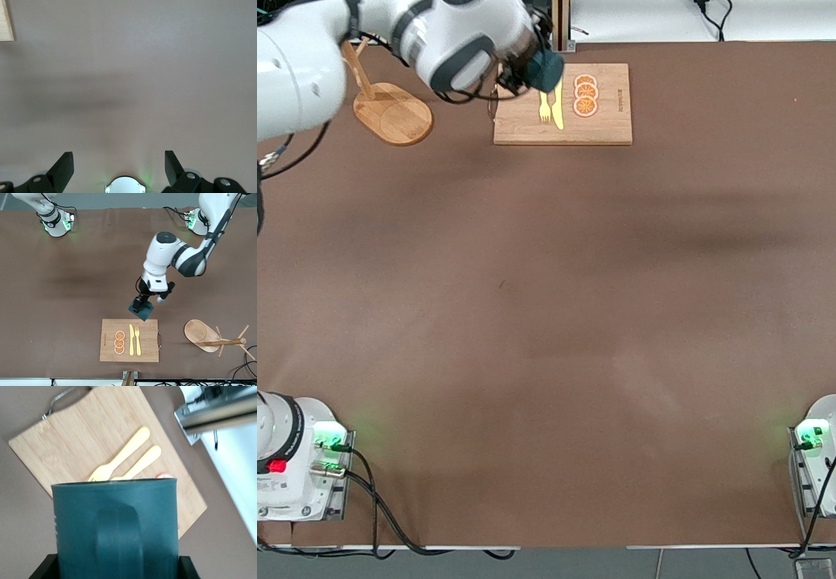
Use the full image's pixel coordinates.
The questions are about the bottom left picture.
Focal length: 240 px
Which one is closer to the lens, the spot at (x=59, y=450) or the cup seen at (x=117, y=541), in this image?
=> the cup seen at (x=117, y=541)
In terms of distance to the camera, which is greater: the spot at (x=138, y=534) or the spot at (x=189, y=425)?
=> the spot at (x=189, y=425)
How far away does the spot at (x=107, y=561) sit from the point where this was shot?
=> 0.102m
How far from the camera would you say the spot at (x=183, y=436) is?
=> 0.490m
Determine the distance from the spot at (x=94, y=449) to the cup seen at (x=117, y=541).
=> 0.303m
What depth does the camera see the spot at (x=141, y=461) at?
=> 0.426m
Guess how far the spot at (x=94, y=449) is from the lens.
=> 0.390m
